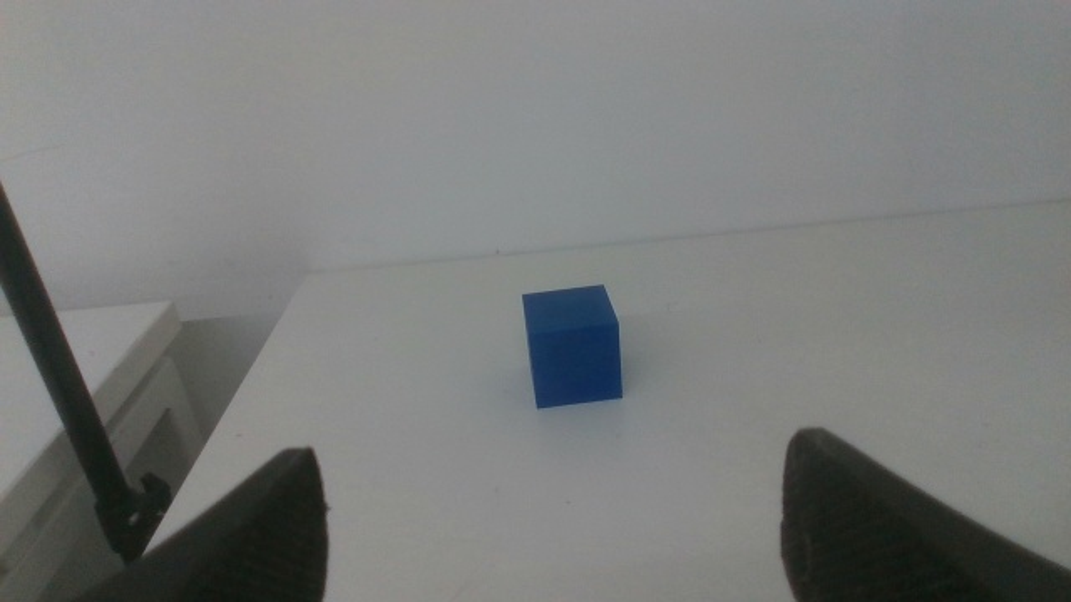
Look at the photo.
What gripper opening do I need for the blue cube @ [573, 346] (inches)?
About 2.0 in
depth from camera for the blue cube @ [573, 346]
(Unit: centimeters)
About 41.9 cm
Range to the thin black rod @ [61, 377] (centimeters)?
About 40.8 cm
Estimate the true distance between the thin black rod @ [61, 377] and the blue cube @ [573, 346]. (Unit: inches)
About 10.8 in
